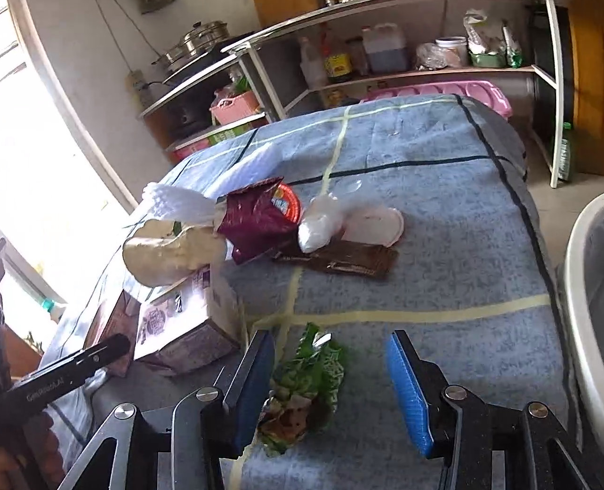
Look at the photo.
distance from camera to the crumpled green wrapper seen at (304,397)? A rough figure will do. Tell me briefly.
Looks like 11 centimeters.
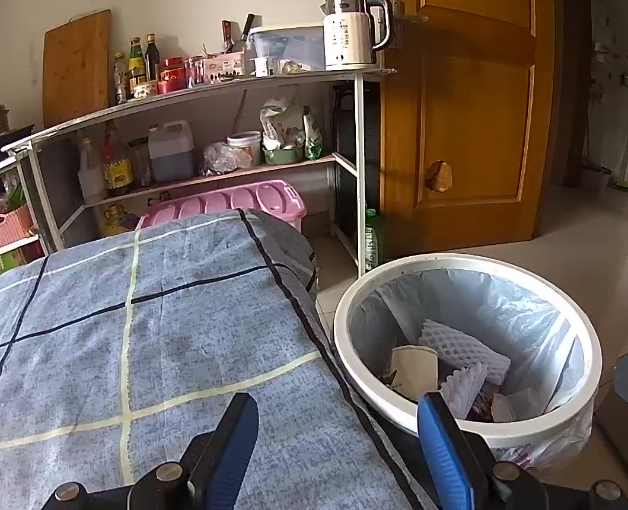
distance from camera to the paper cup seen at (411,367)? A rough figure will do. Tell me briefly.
Looks like 33 centimeters.
